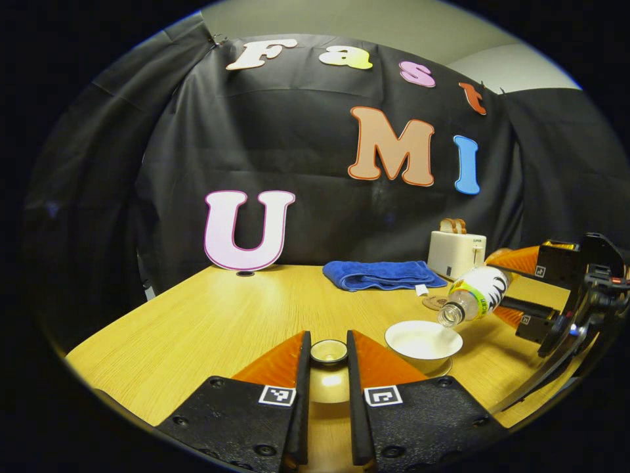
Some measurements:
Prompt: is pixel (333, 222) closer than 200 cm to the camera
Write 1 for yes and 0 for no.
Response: 1

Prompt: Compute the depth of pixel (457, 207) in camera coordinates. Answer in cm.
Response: about 70.4 cm

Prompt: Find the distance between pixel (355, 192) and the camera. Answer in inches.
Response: about 26.4 in

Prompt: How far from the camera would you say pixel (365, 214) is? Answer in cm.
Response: about 68.4 cm

